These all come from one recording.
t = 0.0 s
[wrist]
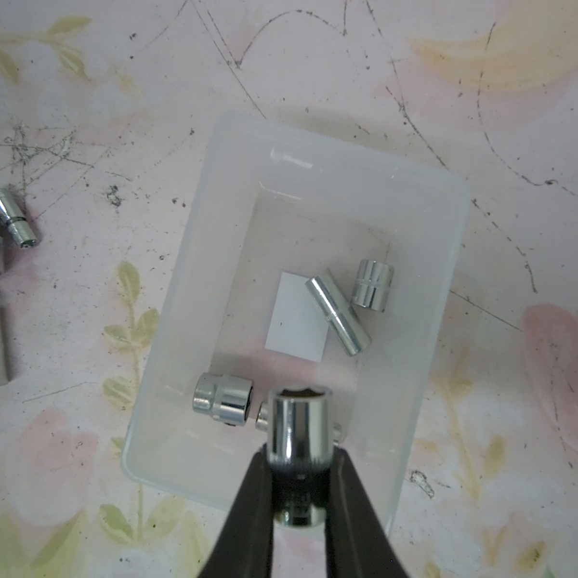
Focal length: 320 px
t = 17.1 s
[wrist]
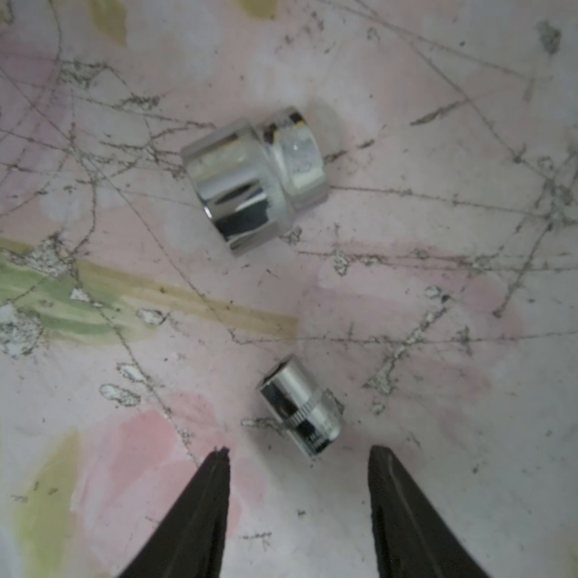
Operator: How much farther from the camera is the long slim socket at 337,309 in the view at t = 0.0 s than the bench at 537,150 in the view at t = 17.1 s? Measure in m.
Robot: 0.082 m
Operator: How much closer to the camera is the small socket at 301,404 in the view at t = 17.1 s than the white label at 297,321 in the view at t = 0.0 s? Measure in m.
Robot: 0.102 m
